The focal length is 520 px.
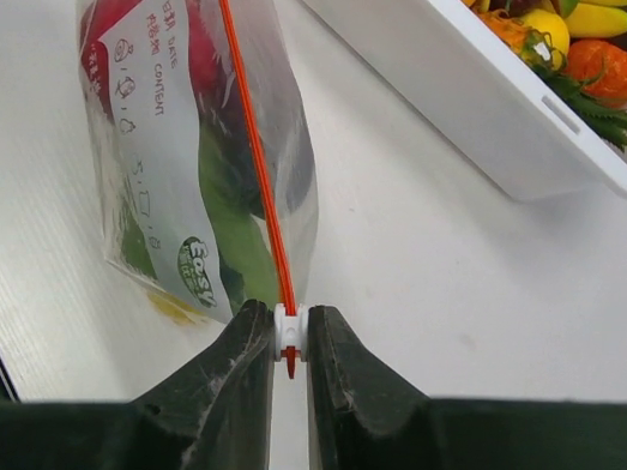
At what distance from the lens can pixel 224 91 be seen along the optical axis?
17.4 centimetres

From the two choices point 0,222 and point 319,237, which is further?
point 319,237

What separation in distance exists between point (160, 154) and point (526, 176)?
38.3 cm

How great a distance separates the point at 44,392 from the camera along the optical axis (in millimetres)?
370

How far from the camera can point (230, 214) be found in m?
0.170

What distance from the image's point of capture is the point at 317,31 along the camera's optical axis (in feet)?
1.646

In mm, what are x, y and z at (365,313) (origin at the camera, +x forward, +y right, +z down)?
(460, 45, 70)

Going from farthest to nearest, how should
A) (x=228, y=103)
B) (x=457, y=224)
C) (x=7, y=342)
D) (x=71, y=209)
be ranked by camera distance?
1. (x=457, y=224)
2. (x=71, y=209)
3. (x=7, y=342)
4. (x=228, y=103)

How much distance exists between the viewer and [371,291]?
46.6 cm

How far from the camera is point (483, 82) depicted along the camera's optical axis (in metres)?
0.412

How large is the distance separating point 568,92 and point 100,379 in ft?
1.409

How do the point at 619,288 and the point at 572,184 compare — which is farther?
the point at 619,288

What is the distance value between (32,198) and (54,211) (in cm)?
1.9

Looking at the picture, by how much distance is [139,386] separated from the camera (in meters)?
0.391

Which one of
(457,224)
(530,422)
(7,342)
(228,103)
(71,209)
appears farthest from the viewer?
(457,224)

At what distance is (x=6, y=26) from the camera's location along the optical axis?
41.2cm

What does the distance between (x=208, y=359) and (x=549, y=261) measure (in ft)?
1.684

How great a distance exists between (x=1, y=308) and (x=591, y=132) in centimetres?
45.4

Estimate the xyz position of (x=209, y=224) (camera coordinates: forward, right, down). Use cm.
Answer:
(17.6, -3.6, -0.3)

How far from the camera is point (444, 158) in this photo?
1.701ft

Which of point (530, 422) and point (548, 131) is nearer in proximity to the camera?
point (530, 422)

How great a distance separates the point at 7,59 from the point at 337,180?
11.45 inches

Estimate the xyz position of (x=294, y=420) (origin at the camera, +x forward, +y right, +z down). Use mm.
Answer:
(422, -16, 152)
